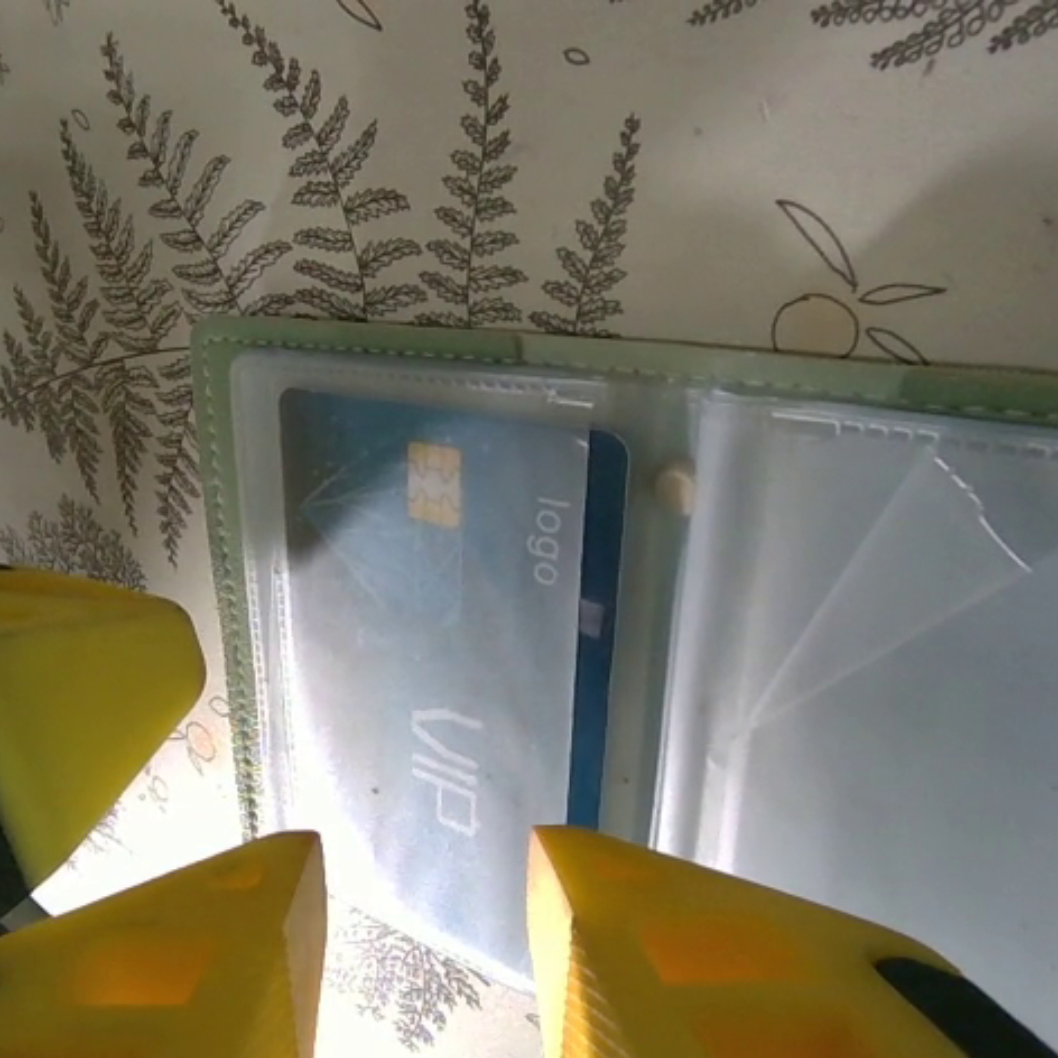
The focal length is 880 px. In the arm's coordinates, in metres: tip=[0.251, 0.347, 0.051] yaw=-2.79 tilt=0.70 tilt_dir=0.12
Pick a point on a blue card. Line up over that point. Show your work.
Blue card: at (433, 651)
Where the gripper would land: (566, 755)
Gap right in the picture ≈ -0.021 m
Gap up in the picture ≈ 0.010 m
Picture right, in the arm's axes = (cos(yaw), sin(yaw)) = (cos(-2.79), sin(-2.79)) = (-0.939, -0.344)
Picture up, in the arm's axes = (-sin(yaw), cos(yaw)) = (0.344, -0.939)
Move = gap right × picture right + gap up × picture up = -0.021 × (-0.939, -0.344) + 0.010 × (0.344, -0.939) = (0.023, -0.002) m
New position = tip + move = (0.251, 0.347) + (0.023, -0.002) = (0.274, 0.345) m
Length of the move = √(0.023² + (-0.002)²) = 0.023 m
Lined up already (within 0.02 m)? 0.023 ≥ 0.02, so no
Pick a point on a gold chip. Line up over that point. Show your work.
Gold chip: at (431, 480)
Where the gripper would land: (566, 755)
Gap right in the picture ≈ -0.020 m
Gap up in the picture ≈ 0.035 m
Picture right, in the arm's axes = (cos(yaw), sin(yaw)) = (cos(-2.79), sin(-2.79)) = (-0.939, -0.344)
Picture up, in the arm's axes = (-sin(yaw), cos(yaw)) = (0.344, -0.939)
Move = gap right × picture right + gap up × picture up = -0.020 × (-0.939, -0.344) + 0.035 × (0.344, -0.939) = (0.031, -0.026) m
New position = tip + move = (0.251, 0.347) + (0.031, -0.026) = (0.282, 0.321) m
Length of the move = √(0.031² + (-0.026)²) = 0.040 m
Lined up already (within 0.02 m)? 0.040 ≥ 0.02, so no
